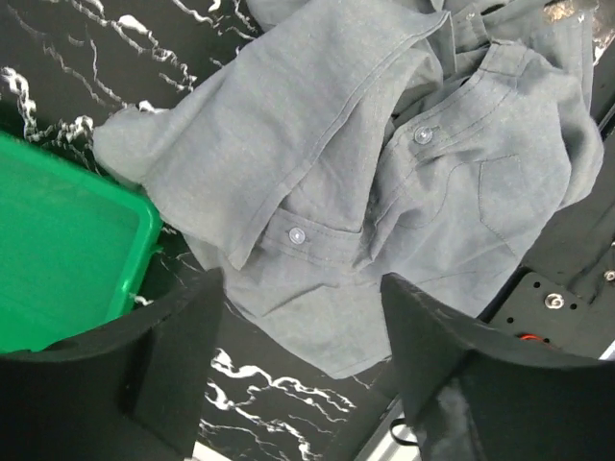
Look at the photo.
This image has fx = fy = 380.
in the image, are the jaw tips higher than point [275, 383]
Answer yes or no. yes
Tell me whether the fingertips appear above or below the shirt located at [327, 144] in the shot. below
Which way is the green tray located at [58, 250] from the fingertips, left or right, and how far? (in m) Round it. 0.25 to the left
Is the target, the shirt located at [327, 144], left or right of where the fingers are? right
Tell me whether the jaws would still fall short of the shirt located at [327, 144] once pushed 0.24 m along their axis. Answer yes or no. no
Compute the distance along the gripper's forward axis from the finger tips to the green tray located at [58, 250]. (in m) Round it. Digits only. 0.14
